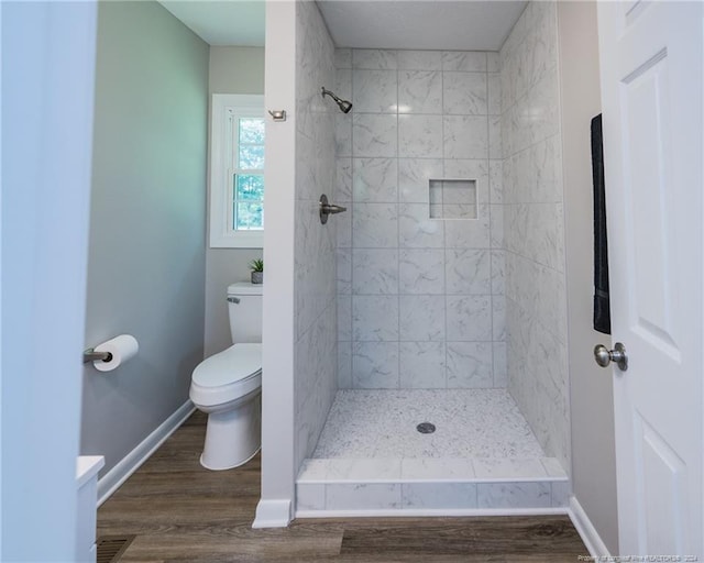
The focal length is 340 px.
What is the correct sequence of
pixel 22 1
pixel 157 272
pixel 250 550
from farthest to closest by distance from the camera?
pixel 157 272
pixel 250 550
pixel 22 1

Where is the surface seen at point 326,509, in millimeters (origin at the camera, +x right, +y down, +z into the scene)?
(-111, 981, 1480)

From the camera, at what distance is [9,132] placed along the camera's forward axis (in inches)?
10.0

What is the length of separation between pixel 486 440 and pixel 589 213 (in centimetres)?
122

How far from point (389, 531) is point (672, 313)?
1287 millimetres

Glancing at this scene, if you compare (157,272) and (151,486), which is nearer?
(151,486)

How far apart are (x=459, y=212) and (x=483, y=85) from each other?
0.86 metres

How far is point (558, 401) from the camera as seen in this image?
5.13ft

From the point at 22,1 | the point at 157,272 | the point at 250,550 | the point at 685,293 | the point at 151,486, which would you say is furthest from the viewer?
the point at 157,272

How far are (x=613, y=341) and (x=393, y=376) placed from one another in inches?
67.0

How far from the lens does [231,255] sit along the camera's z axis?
2.58 meters

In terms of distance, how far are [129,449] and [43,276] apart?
199 cm

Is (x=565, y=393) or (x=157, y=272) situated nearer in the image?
(x=565, y=393)

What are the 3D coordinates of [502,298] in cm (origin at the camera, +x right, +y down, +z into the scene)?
(103, 12, 237)

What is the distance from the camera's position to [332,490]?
148 cm

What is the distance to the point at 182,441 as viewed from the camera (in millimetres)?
2074

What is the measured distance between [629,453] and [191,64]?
3009mm

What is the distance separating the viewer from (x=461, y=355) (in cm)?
242

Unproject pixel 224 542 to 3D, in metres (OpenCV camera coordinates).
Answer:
(-0.50, 1.02, 1.34)

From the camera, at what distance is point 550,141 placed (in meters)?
1.57

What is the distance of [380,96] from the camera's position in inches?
92.3

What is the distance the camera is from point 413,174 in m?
2.36
